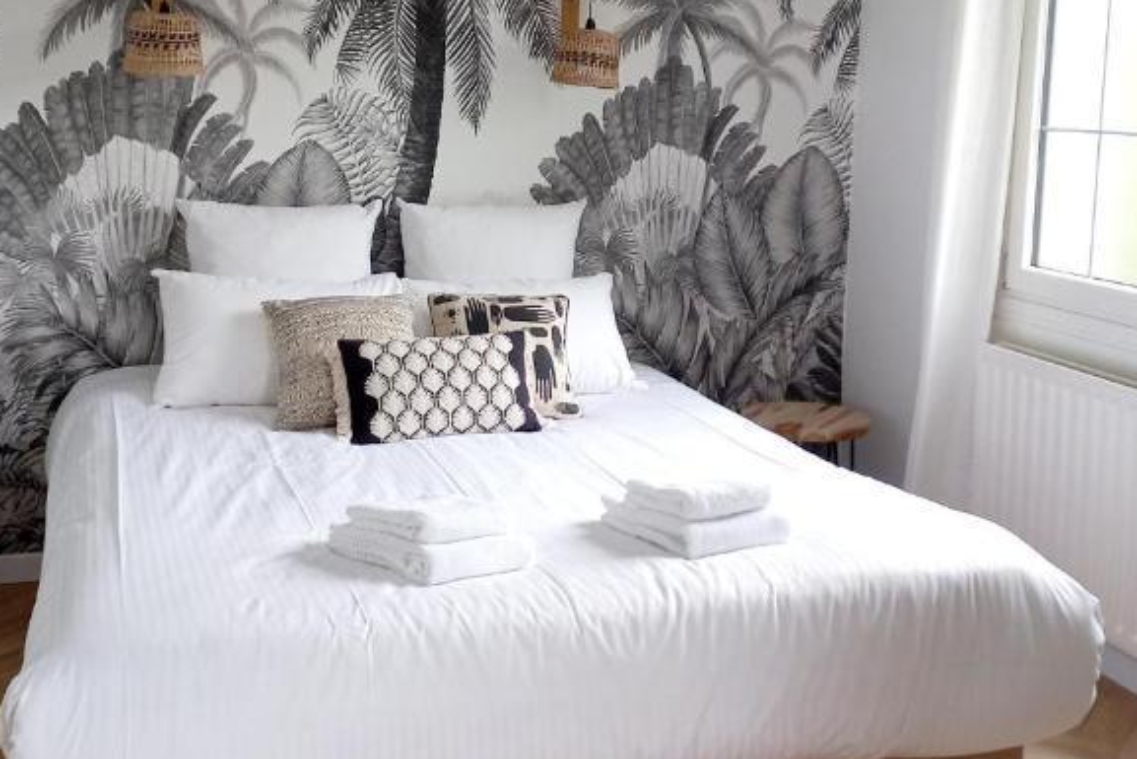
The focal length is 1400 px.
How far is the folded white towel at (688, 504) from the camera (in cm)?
259.8
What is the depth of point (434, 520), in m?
2.473
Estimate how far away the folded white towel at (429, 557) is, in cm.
242.8
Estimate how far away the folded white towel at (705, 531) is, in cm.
257.6
